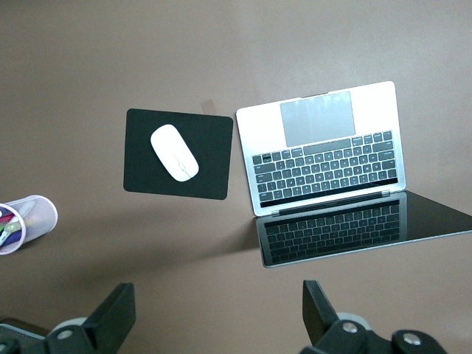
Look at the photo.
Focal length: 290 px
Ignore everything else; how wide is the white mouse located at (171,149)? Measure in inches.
2.2 in

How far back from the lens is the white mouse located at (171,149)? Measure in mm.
535 mm

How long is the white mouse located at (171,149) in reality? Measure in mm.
111 mm

